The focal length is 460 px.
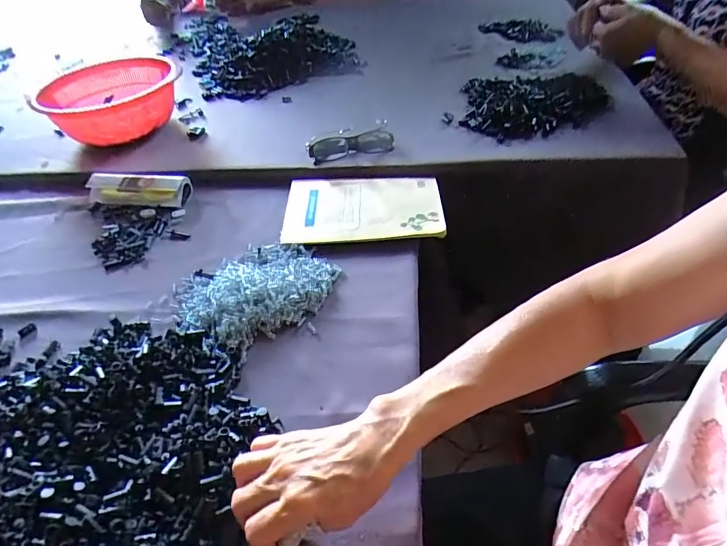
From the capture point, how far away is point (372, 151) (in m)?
0.693

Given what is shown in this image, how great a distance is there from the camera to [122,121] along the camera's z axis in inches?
30.96

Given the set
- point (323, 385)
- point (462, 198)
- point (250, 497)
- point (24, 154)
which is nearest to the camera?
point (250, 497)

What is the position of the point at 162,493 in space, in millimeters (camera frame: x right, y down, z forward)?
(-159, 175, 362)

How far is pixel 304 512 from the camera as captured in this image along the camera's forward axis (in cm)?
30.5

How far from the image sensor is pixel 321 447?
33.2cm

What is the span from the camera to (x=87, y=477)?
1.229 ft

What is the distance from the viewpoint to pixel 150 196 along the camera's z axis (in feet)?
2.262

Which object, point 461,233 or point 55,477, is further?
point 461,233

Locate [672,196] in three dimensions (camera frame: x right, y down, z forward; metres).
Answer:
(0.439, -0.109, 0.648)

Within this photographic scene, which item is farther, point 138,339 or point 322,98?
point 322,98

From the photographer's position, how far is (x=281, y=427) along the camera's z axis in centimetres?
40.6

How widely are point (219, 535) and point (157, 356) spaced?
0.187 m

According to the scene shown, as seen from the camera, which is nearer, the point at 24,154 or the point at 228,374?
the point at 228,374

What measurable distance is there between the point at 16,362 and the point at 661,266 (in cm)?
61.4

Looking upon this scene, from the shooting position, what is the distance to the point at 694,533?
25.8 centimetres

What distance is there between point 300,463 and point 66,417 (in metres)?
0.237

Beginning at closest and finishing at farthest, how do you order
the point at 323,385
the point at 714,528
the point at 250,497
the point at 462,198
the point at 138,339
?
the point at 714,528 → the point at 250,497 → the point at 323,385 → the point at 138,339 → the point at 462,198

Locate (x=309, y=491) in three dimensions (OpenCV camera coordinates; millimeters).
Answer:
(-36, 145, 303)

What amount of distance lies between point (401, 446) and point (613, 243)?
0.529 m

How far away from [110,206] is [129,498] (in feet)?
1.563

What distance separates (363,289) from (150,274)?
0.913 feet

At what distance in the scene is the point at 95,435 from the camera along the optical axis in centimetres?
40.0
